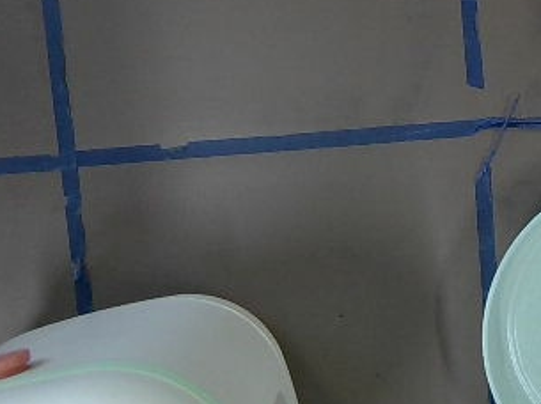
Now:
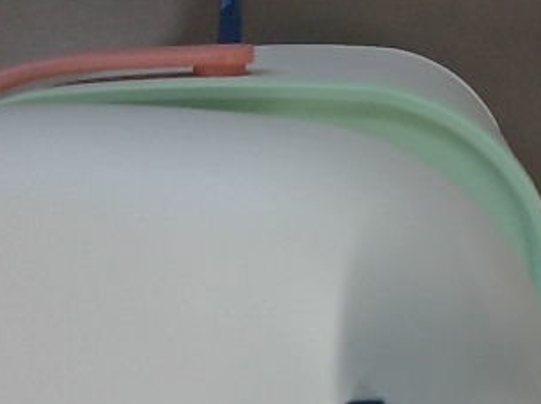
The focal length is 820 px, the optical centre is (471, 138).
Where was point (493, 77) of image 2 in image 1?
[283, 294]
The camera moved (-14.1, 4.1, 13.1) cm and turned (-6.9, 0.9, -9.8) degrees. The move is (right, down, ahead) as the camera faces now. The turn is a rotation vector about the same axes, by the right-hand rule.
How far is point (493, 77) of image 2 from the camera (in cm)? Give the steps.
Match in image 1: (283, 294)
Lens distortion: small
Without the rotation = (283, 294) rotated by (6.9, -0.9, 9.8) degrees = (257, 160)
Shift in x = 257 - 493 = -236 px
Pixels from centre = 257 - 471 = -214 px
Depth = (focal length · move right - pixels from centre · move ahead) / shift = (820 · (-14.1) - (-214) · 13.1) / (-236) = (-11562 - (-2803.4)) / (-236) = -8758.6 / (-236) = 37.1 cm
